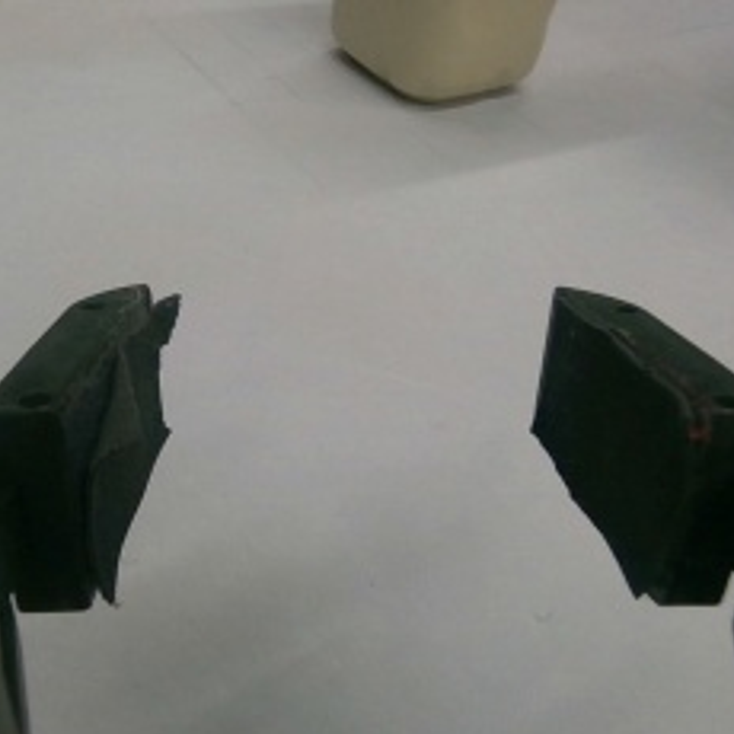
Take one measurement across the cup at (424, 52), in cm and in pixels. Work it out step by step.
Actual size ≈ 8.9 cm
Opposite edges: (343, 52), (537, 52)
Size in the image = 537 − 343 = 194 px
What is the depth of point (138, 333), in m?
0.100
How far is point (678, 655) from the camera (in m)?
0.148
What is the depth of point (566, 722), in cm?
13.6
